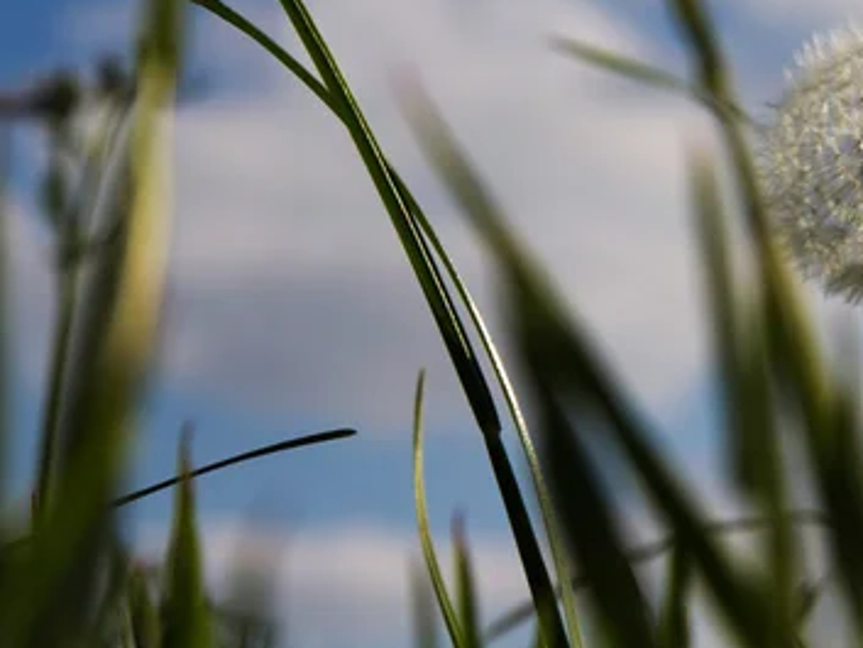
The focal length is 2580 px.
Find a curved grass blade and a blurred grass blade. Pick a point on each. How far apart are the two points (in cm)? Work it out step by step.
Curved grass blade: at (624, 434), depth ≈ 35.9 cm
Blurred grass blade: at (746, 392), depth ≈ 37.4 cm
Gap across the image ≈ 1.8 cm
Depth gap = 37.4 - 35.9 = 1.5 cm
Total distance = sqrt(gap across the image^2 + depth gap^2) = sqrt(1.8^2 + 1.5^2) = 2.3 cm
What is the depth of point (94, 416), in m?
0.350
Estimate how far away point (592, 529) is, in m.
0.350
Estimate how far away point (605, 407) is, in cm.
35.8
